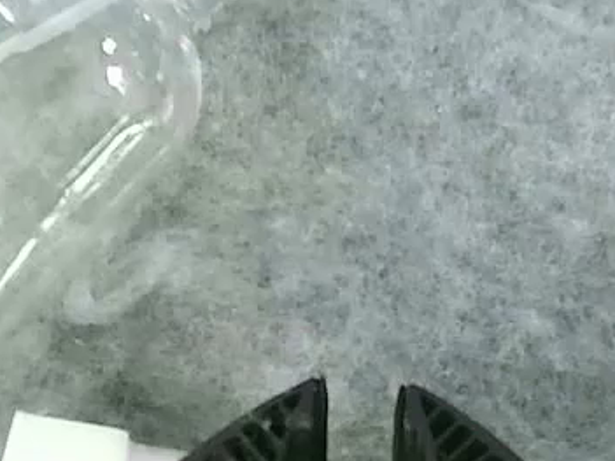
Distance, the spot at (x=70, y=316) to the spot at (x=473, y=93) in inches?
3.3 in
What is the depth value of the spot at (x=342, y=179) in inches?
5.8 in
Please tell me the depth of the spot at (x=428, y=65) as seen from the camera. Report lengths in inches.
5.8 in
